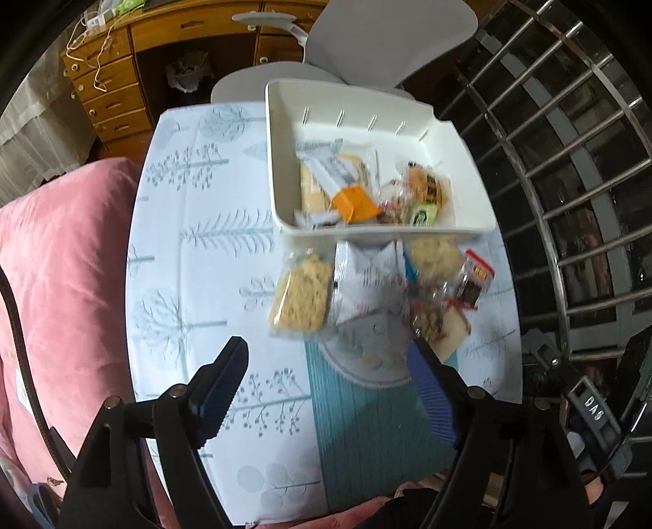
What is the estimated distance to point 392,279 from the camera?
0.266 metres

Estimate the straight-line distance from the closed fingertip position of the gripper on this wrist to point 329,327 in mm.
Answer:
167

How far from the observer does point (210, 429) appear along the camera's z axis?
6.6cm

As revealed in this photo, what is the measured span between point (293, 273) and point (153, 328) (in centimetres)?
18.2

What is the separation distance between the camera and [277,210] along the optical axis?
223 mm

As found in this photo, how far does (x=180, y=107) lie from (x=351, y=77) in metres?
1.025

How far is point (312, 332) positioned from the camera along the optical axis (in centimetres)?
28.8

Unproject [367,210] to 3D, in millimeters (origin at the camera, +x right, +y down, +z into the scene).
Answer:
(51, -75, 280)

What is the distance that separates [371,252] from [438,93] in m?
0.775

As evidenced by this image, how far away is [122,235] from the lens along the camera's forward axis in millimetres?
423

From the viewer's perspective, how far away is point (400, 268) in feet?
0.962

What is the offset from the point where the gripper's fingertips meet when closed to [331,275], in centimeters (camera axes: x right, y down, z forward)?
(0.9, -3.5, 15.0)

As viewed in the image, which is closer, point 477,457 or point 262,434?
point 477,457

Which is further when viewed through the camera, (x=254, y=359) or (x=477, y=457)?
(x=254, y=359)

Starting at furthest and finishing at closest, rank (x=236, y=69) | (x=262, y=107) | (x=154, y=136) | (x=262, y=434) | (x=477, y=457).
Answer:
(x=236, y=69)
(x=262, y=107)
(x=154, y=136)
(x=262, y=434)
(x=477, y=457)

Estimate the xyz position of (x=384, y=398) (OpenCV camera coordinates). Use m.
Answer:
(0.078, 0.160, 0.290)

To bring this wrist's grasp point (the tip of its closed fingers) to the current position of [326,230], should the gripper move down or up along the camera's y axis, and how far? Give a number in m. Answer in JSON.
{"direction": "up", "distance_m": 0.076}

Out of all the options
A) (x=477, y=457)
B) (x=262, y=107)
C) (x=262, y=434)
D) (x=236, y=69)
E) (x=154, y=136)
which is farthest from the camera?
(x=236, y=69)

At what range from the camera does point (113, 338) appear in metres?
0.361

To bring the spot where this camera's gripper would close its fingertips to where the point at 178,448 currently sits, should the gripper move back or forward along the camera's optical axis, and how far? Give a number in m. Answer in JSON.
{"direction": "back", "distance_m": 0.084}

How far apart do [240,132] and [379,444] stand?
49.6cm

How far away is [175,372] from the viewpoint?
0.237 m

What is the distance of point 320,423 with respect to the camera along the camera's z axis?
0.866 ft

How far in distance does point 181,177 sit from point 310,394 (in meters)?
0.331

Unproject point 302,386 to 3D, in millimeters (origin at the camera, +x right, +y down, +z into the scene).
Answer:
(-23, 129, 270)

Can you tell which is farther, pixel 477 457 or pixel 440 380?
pixel 440 380

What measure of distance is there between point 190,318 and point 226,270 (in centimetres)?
7.2
